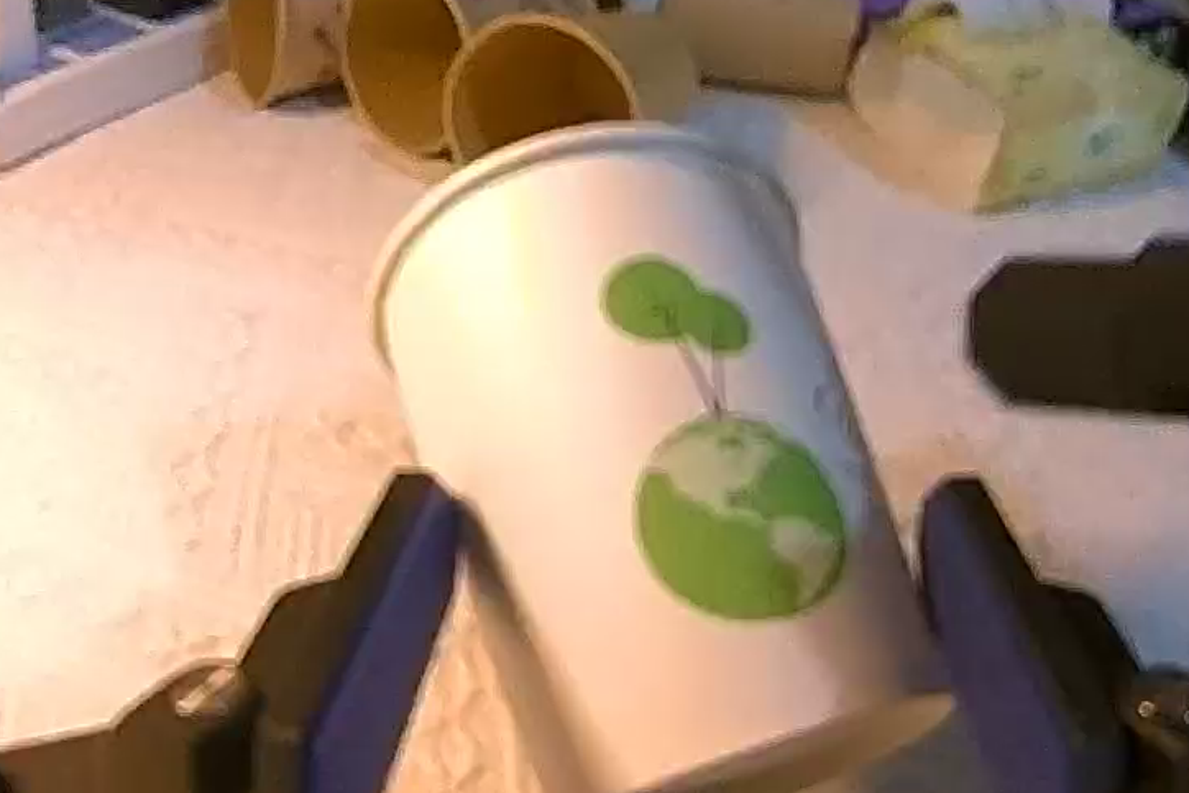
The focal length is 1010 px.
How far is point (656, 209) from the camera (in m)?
0.130
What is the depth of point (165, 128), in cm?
35.6
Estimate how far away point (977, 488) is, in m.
0.112
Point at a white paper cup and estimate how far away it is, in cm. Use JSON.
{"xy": [601, 332], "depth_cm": 12.0}
